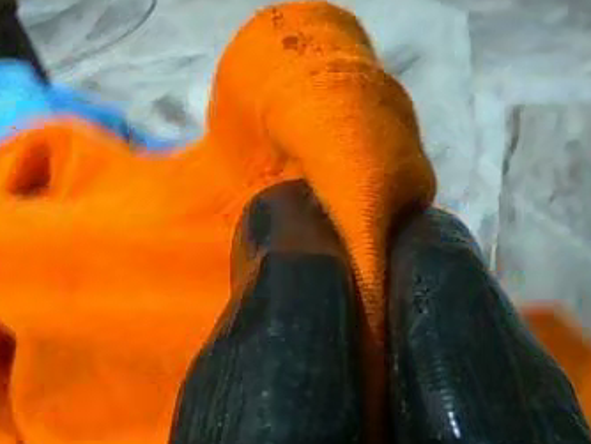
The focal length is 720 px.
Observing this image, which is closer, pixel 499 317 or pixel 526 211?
pixel 499 317

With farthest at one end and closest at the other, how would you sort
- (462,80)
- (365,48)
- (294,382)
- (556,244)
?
(462,80), (556,244), (365,48), (294,382)

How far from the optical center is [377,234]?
7.6 centimetres

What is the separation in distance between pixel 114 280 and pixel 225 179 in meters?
0.03

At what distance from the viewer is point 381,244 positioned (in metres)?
0.08

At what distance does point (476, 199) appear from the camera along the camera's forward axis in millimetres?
1112

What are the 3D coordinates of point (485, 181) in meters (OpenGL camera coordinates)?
(0.303, 0.065, -1.136)

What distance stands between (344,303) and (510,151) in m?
1.17

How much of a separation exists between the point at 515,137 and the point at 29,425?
1171 millimetres

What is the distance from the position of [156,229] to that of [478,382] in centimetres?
8.1

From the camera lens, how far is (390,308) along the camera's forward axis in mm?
71

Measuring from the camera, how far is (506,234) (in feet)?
3.46

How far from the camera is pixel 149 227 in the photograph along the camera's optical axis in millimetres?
130

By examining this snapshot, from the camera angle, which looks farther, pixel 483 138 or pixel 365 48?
pixel 483 138

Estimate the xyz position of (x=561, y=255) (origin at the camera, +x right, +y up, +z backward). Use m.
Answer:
(0.378, -0.047, -1.013)

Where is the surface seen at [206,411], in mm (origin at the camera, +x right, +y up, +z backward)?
(-8, -16, -61)

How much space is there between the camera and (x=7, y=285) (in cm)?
13.5

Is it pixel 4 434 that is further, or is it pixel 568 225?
pixel 568 225

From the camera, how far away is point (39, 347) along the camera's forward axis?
119mm

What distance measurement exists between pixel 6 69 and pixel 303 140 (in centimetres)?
26.6

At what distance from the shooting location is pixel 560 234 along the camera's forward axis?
103.9cm

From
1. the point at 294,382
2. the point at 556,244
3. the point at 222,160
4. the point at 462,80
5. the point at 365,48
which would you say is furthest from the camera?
the point at 462,80
